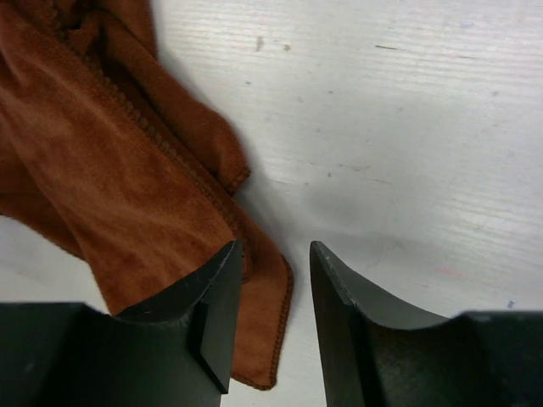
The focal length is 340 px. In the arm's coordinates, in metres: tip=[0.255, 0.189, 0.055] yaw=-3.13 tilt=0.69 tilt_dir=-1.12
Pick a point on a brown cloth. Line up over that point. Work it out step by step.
Brown cloth: pixel (121, 169)
Where the gripper would land: (303, 219)
Gap right in the image: about -0.095 m
Gap up in the image: about 0.029 m
Image right, in the arm's axes = (cos(yaw), sin(yaw)) = (cos(-3.13), sin(-3.13)) = (-1.000, -0.012)
Image up, in the arm's axes = (-sin(yaw), cos(yaw)) = (0.012, -1.000)
Move = gap right * image right + gap up * image up = -0.095 * (-1.000, -0.012) + 0.029 * (0.012, -1.000) = (0.095, -0.028) m
Target = tip + move = (0.255, 0.189) + (0.095, -0.028) = (0.350, 0.161) m
Distance to move = sqrt(0.095^2 + (-0.028)^2) = 0.099 m
Lined up before moving (within 0.02 m)? 0.099 >= 0.02, so no
